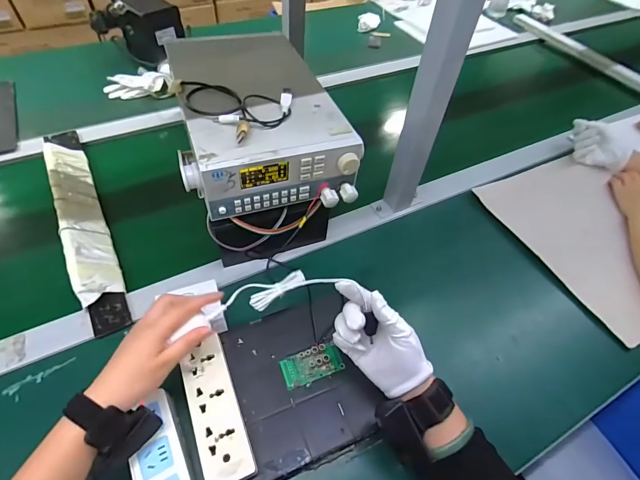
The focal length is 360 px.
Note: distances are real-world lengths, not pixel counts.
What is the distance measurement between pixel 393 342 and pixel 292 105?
0.352 meters

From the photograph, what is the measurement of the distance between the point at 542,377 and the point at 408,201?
35.2 centimetres

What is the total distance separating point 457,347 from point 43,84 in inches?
42.53

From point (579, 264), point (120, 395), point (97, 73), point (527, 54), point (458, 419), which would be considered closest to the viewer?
point (120, 395)

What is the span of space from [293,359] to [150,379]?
0.573 ft

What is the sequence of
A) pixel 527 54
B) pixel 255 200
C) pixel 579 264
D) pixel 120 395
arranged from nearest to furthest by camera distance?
pixel 120 395
pixel 255 200
pixel 579 264
pixel 527 54

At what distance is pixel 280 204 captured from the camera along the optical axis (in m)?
0.511

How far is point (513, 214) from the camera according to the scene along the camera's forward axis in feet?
3.072

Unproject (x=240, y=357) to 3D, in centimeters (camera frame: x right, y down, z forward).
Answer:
(-10.4, 15.4, 47.4)

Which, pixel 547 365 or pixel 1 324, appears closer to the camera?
pixel 547 365

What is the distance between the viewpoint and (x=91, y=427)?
1.094 ft

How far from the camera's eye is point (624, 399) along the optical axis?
28.31 inches

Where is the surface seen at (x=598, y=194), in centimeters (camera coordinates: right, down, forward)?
(58.8, -9.6, 76.1)

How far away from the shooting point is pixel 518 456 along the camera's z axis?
523 mm

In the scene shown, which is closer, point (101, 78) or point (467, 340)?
point (467, 340)

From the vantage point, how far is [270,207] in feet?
1.667

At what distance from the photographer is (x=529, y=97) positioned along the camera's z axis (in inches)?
53.90

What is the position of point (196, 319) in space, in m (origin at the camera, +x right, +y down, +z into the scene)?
(-0.143, 0.092, 0.418)

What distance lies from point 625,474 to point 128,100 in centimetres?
134.1

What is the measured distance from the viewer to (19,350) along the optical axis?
0.488 meters

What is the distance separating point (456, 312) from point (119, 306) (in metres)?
0.526

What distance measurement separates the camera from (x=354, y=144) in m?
0.484

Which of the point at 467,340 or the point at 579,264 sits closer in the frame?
the point at 467,340
